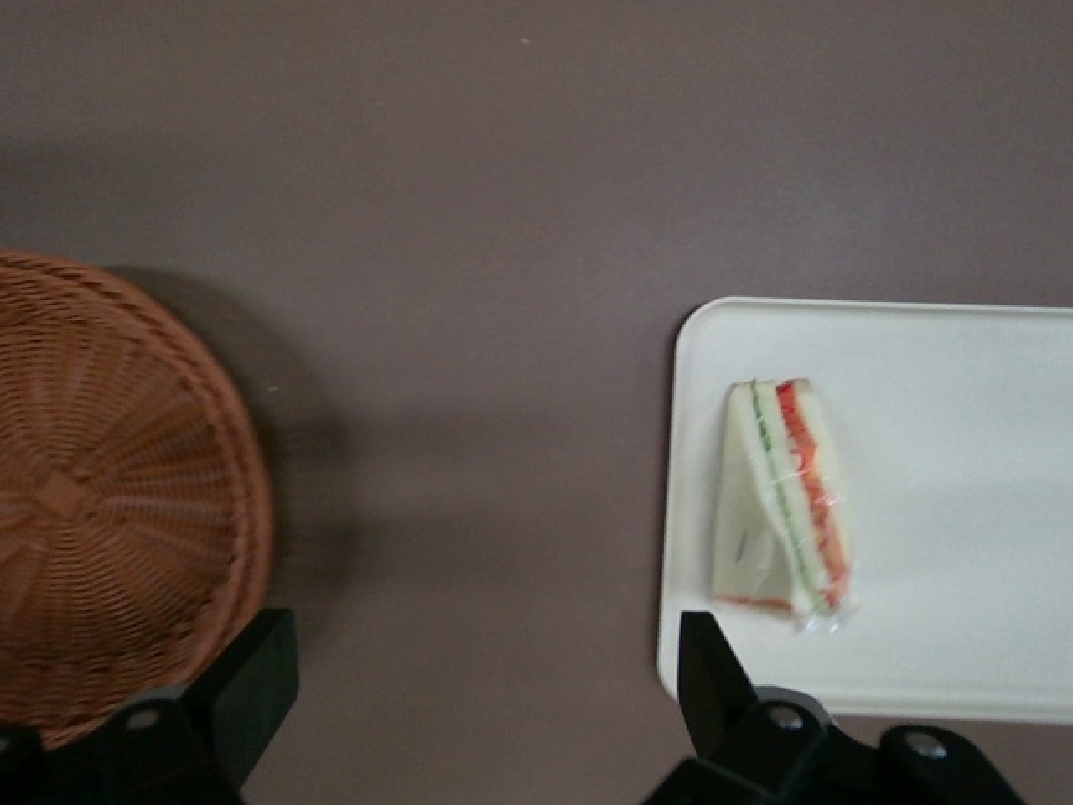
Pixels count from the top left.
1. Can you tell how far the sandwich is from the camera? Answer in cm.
39.3 centimetres
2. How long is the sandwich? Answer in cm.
14.5 centimetres
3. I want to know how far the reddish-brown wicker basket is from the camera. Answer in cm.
41.3 centimetres
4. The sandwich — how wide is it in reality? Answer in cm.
7.0 centimetres
